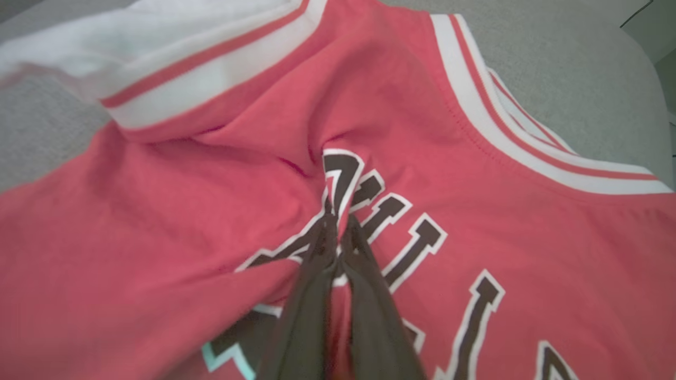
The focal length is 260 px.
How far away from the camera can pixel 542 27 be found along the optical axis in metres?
0.22

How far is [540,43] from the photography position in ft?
0.68

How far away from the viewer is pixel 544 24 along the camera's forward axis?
22.2 centimetres

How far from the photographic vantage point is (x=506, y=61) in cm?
18.5

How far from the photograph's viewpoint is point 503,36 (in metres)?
0.20

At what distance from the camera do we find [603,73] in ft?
0.69

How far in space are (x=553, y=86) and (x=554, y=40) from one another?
0.07m

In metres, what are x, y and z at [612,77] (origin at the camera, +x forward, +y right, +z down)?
(0.213, 0.242, -0.110)

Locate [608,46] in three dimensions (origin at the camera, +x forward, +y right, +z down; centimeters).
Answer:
(23.5, 26.5, -15.3)

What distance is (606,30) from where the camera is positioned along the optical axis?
0.813 feet

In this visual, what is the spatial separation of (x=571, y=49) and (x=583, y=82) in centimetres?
4.1

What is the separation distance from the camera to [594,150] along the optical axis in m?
0.17

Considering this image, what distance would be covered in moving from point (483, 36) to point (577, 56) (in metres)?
0.10

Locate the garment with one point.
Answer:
(158,210)
